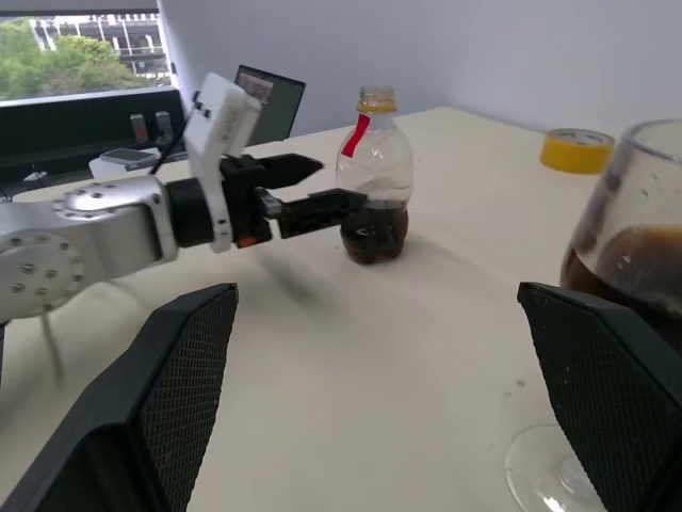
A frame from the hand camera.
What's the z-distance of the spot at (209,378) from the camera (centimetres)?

8.3 centimetres

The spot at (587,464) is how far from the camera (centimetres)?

7.6 centimetres

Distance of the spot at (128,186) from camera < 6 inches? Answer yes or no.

No

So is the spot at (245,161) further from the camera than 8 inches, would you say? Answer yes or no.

Yes

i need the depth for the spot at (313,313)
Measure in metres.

0.356 metres

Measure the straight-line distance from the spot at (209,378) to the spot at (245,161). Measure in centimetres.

26.0 centimetres

